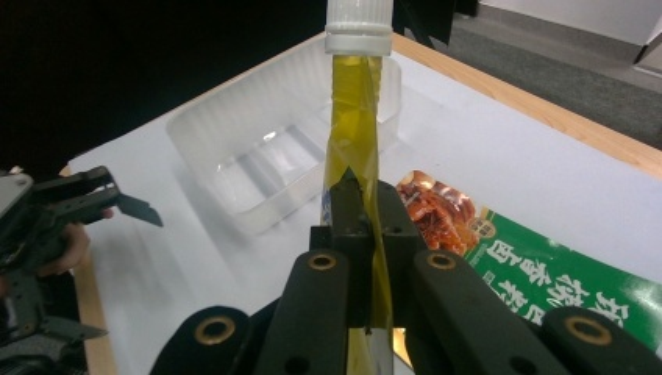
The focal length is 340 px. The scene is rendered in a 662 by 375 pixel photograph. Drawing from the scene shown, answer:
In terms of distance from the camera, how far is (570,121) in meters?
0.41

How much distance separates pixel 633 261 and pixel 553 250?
0.203 feet

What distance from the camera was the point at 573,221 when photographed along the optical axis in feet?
1.02

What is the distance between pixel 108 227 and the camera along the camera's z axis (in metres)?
0.40

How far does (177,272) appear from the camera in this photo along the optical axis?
13.74 inches

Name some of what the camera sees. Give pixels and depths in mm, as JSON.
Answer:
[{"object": "pouch", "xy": [355, 127], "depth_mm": 112}, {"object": "tray", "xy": [267, 157], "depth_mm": 433}, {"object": "cap", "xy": [356, 24], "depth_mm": 97}]

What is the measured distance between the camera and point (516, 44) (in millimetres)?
1569

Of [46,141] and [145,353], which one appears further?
[46,141]

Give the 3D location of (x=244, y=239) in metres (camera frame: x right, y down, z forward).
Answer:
(-0.091, 0.056, 0.361)

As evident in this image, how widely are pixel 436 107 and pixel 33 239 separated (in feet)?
1.42

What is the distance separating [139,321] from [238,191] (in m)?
0.17

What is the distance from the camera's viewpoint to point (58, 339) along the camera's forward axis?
0.793 ft

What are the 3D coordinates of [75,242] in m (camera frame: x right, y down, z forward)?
(-0.226, 0.050, 0.299)

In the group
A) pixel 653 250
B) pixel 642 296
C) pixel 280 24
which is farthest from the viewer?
pixel 280 24

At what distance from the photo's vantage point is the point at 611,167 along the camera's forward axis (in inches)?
13.35

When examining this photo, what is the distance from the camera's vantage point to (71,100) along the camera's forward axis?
3.571ft

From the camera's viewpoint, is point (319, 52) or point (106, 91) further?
point (106, 91)

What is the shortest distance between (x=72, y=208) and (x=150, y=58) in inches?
43.39
